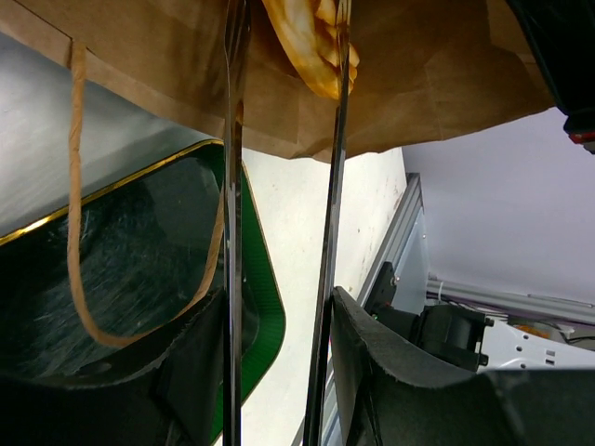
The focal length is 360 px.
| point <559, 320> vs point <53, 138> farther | Point <559, 320>. |
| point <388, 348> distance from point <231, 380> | 6 centimetres. |
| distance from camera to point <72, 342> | 17 centimetres. |
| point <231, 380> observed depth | 12 centimetres. |
